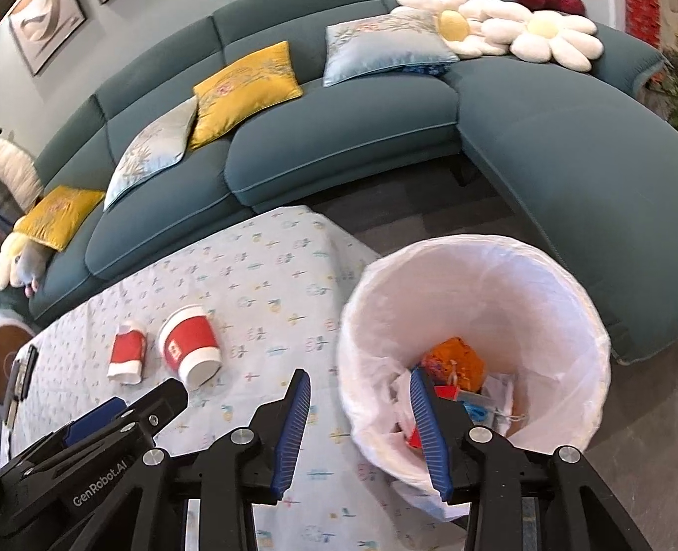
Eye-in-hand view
What is the depth value of the white-lined trash bin at <546, 277> in cm? Digits only.
=> 25.7
The white-lined trash bin at <546, 277> to the point at <598, 205>, how far in cm? Digits only.
=> 26.8
Looking at this photo, would you say the point at <598, 205> is nearer to the camera than the point at <573, 384>?
=> no
Which is closer to the camera if you compare the point at <432, 328> and the point at <112, 242>?
=> point at <432, 328>
